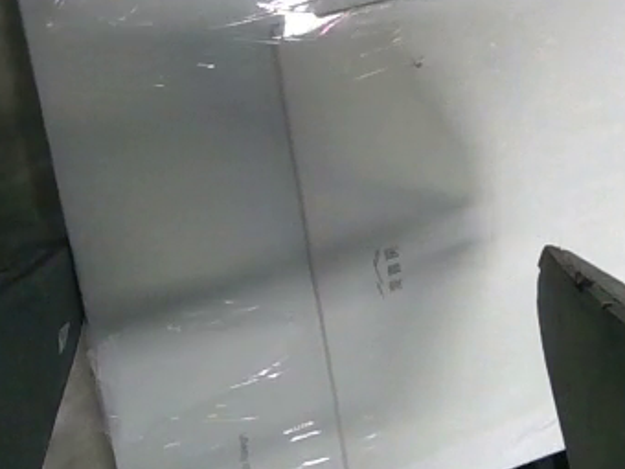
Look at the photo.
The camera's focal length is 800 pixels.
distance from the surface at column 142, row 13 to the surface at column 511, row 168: 0.082 m
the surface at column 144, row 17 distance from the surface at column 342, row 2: 0.034 m
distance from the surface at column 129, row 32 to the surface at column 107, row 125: 0.016 m
